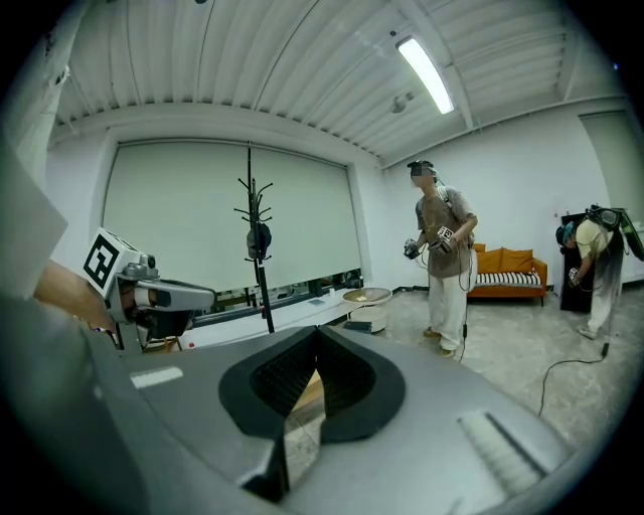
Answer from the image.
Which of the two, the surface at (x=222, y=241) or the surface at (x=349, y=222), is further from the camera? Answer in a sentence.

The surface at (x=349, y=222) is deeper.

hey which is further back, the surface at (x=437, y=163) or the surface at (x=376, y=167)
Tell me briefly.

The surface at (x=376, y=167), by depth.

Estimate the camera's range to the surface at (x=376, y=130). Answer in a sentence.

It's 2.08 m away.

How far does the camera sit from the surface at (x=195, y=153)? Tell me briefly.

Roughly 1.33 m from the viewpoint.

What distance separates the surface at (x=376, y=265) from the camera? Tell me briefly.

Around 2.56 m.

